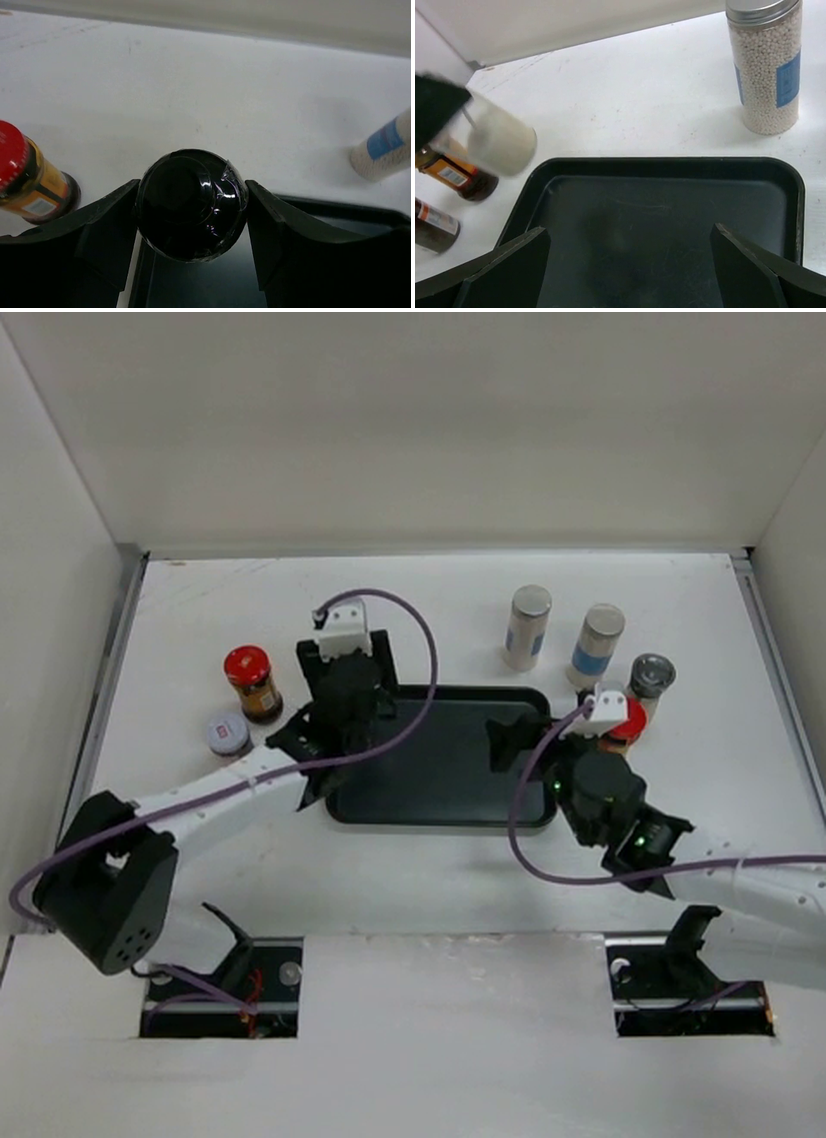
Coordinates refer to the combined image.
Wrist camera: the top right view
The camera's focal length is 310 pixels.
Is the black rectangular plastic tray at column 662, row 163 less than 20 inches from where the fingers end? True or false? -> true
